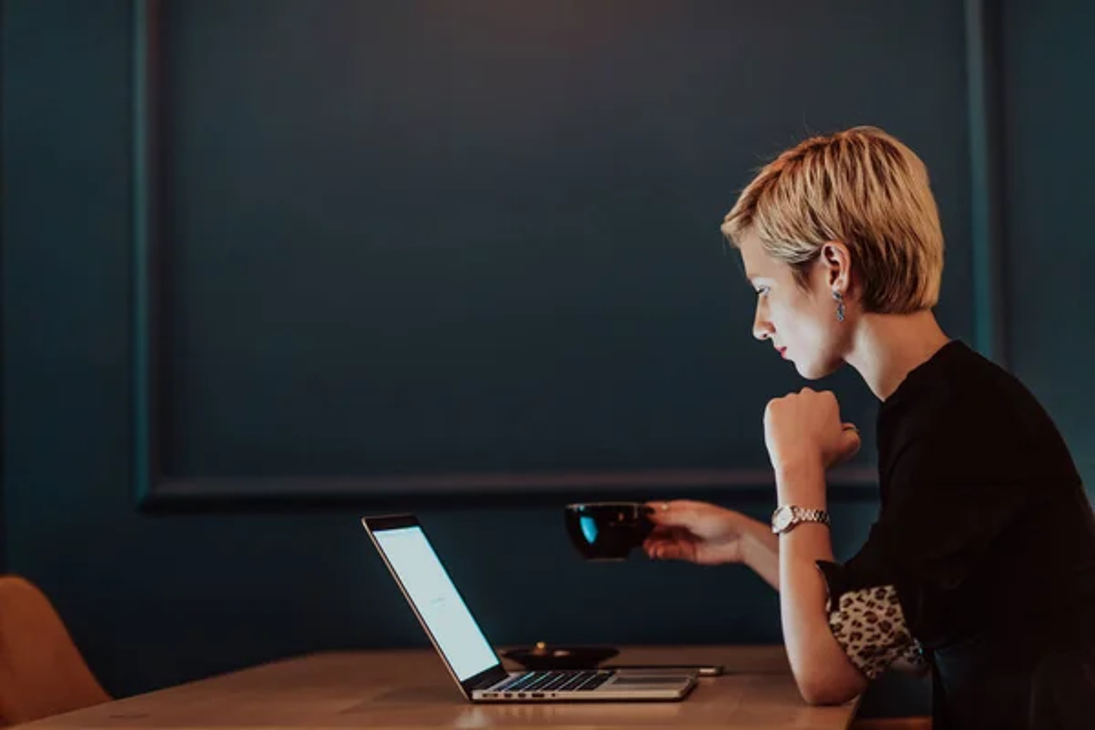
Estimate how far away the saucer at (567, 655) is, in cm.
201.6
